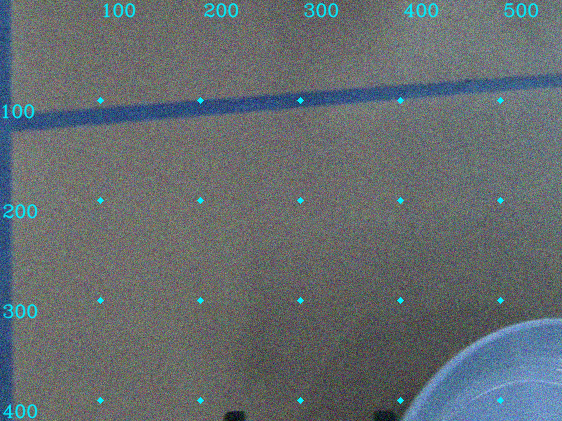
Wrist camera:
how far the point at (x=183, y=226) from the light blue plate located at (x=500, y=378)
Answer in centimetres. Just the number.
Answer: 17.3
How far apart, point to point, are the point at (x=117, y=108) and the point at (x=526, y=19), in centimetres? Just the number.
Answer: 27.5
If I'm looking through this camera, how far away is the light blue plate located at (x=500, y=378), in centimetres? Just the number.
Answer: 20.0
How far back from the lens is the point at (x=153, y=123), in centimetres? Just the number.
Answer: 21.3
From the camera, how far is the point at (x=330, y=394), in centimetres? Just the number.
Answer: 19.0
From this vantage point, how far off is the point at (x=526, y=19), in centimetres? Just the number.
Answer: 28.1
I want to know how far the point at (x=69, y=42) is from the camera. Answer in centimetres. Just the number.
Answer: 21.8
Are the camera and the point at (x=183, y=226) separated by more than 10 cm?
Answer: yes
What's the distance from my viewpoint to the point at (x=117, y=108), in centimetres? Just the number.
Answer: 21.2
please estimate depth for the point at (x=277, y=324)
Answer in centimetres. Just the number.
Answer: 19.5
